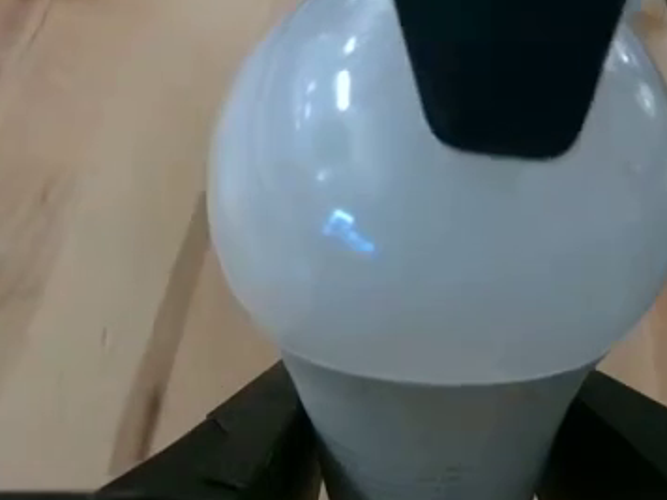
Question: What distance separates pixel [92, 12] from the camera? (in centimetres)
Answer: Roughly 26.5 cm from the viewpoint.

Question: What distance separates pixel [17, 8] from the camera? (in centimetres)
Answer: Roughly 25.7 cm from the viewpoint.

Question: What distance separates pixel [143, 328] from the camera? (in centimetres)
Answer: Roughly 19.7 cm from the viewpoint.

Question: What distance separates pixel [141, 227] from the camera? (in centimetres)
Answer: Roughly 21.5 cm from the viewpoint.

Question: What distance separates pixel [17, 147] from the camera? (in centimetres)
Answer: Roughly 22.2 cm from the viewpoint.

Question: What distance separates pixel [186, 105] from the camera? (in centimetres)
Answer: Roughly 24.8 cm from the viewpoint.

